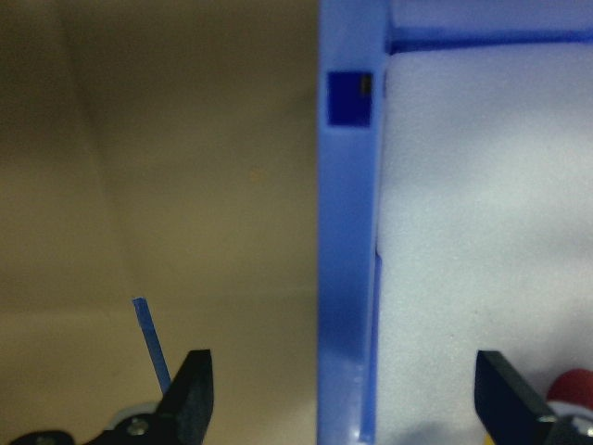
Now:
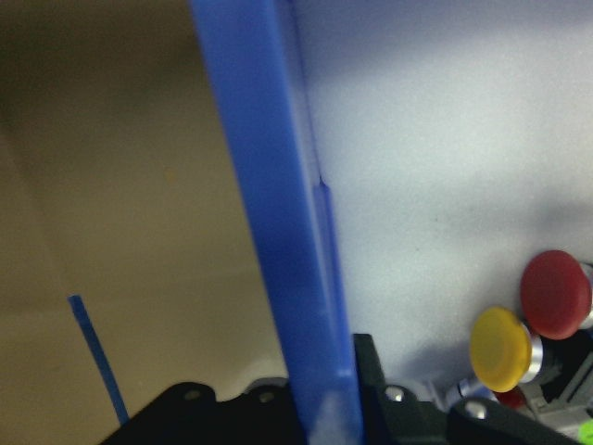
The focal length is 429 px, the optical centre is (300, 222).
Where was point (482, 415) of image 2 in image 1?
on the gripper
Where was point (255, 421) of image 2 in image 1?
on the gripper
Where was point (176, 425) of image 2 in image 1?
on the gripper
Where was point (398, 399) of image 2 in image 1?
on the gripper
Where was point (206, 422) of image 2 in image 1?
on the gripper
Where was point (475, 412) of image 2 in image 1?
on the gripper
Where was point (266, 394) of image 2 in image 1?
on the gripper
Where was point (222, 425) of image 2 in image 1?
on the gripper
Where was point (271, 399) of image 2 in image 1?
on the gripper
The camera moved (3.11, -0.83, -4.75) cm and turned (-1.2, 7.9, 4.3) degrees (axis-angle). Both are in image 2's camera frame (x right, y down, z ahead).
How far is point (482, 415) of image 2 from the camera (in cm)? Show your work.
Match in image 1: it moves with the camera, so can't triangulate
Depth ≈ 10.2 cm
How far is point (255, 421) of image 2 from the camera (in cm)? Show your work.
Match in image 1: it moves with the camera, so can't triangulate
Depth ≈ 10.3 cm
